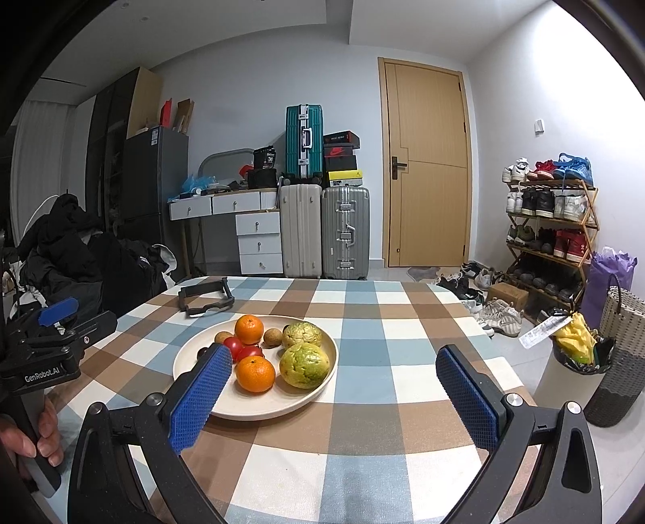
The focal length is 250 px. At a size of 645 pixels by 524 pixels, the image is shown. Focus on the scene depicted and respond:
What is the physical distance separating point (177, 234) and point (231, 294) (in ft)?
6.817

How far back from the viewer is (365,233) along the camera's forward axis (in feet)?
7.219

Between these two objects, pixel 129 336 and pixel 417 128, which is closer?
pixel 129 336

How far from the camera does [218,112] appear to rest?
216.1cm

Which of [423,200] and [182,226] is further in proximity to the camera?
[423,200]

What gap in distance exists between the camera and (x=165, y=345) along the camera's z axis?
1.044ft

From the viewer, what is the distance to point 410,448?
0.568 feet

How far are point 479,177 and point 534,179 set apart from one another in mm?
1451

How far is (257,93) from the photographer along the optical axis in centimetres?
215.4

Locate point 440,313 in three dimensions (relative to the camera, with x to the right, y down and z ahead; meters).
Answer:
(0.202, 0.067, 0.435)

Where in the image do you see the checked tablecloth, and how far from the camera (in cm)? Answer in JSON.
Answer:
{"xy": [362, 456], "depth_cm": 17.0}

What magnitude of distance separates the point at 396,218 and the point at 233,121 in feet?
7.213

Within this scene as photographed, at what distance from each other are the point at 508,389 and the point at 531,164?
7.982 feet

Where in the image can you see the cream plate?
(282, 403)

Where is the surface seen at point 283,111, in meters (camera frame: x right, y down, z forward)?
(-0.557, -1.852, 2.251)

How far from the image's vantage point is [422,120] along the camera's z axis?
236.1cm

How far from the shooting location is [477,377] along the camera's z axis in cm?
7.5

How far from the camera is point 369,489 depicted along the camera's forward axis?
0.136 m

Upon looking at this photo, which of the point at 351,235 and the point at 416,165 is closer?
the point at 351,235
